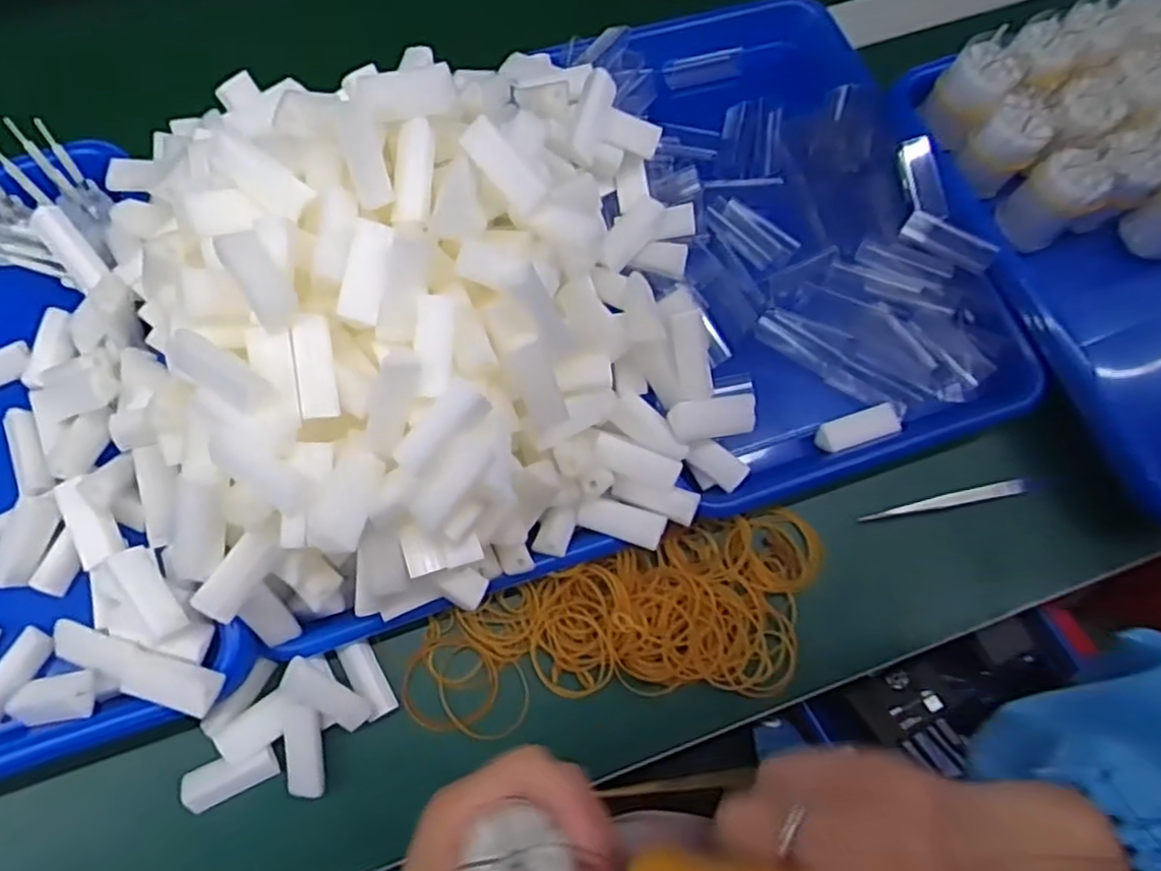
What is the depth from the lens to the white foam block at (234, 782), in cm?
37.0
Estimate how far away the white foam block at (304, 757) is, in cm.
36.7
